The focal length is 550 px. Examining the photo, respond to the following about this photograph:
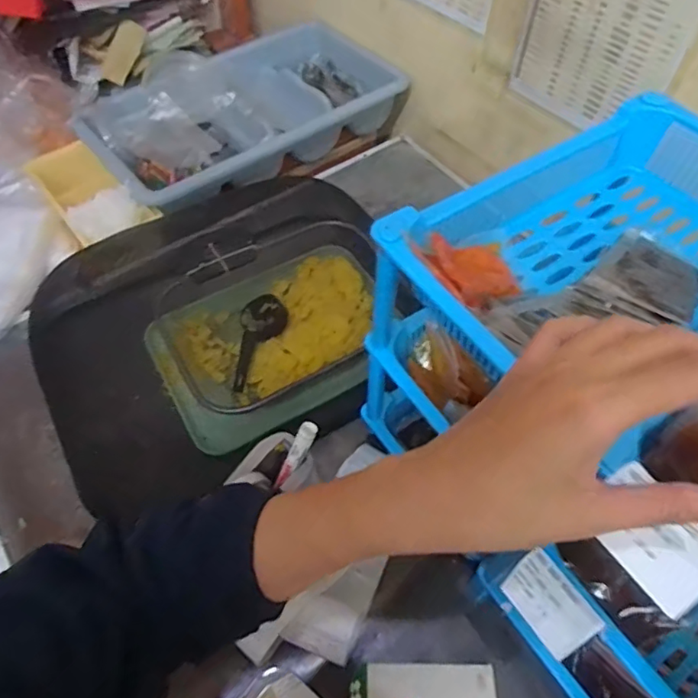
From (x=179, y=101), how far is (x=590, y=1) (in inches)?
25.10

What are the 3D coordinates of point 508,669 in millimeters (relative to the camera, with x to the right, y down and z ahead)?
(149, 301, 518)

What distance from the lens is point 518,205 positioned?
47.0 cm

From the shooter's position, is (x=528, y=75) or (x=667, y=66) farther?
(x=528, y=75)

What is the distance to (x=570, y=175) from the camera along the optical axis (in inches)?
19.61

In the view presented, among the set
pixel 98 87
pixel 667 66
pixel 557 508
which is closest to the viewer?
pixel 557 508

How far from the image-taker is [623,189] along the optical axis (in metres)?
0.486

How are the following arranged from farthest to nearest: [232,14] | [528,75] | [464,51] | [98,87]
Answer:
[232,14]
[98,87]
[464,51]
[528,75]

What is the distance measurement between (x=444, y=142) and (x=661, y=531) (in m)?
0.778

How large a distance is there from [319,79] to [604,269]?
816mm

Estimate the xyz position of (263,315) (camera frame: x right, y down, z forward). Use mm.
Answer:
(-108, -42, 694)

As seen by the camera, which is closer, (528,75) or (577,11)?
(577,11)

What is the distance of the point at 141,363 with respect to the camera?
0.680m

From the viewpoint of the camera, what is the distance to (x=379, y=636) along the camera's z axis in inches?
20.97

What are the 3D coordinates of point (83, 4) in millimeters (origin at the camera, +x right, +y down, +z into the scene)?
(-464, -603, 966)

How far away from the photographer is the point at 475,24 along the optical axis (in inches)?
31.17

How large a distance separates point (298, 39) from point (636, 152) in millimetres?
749

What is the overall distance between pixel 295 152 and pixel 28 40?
0.487 m

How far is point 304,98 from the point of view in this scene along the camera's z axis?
0.958 m

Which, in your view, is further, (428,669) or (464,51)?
(464,51)

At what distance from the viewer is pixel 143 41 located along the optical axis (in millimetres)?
1002

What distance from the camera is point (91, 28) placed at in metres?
0.972

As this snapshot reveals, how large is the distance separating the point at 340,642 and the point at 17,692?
28.7cm
